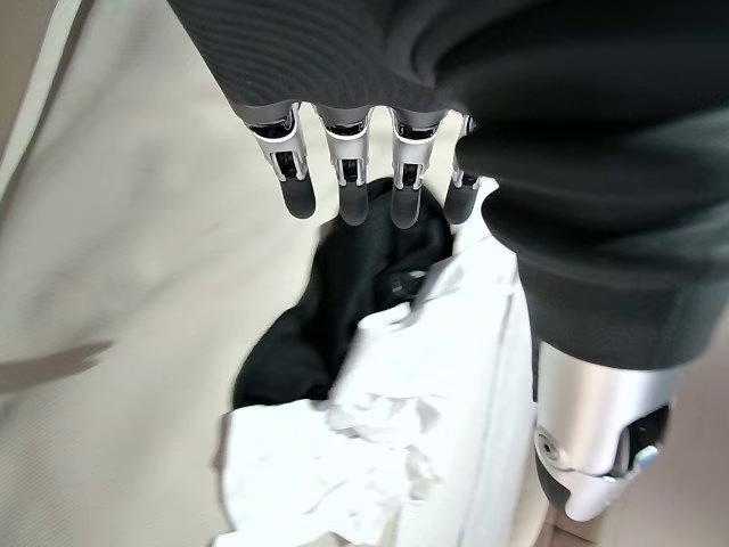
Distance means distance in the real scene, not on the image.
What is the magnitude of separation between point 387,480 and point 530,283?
16.73 inches

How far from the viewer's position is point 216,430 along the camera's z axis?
0.271m

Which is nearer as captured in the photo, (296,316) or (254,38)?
(254,38)

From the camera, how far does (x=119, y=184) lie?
245 millimetres

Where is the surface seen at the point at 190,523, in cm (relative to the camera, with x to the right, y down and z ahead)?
(-13.8, 17.7, 26.9)

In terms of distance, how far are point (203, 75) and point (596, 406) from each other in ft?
0.979

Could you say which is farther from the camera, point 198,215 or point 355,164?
point 198,215

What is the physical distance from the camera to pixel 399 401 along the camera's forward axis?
34.7 cm

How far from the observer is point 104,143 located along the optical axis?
24.7 centimetres

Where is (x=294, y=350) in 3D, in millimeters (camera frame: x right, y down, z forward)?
(-64, 48, 294)

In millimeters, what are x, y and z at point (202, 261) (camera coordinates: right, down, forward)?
(-122, -23, 254)

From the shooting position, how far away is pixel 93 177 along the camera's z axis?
0.807ft

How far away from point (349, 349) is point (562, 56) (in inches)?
10.89

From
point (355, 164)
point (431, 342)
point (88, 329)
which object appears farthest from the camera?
point (431, 342)

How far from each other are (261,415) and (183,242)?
0.145 meters

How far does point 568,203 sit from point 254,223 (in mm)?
248

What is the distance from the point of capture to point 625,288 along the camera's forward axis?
62 mm

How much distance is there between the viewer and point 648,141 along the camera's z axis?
0.049m

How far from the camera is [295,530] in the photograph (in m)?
0.346

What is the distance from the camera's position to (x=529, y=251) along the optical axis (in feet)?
0.220

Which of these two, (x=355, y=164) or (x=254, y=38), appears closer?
(x=254, y=38)

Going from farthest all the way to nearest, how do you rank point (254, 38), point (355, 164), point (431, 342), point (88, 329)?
point (431, 342)
point (88, 329)
point (355, 164)
point (254, 38)

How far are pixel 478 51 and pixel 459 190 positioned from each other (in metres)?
0.080
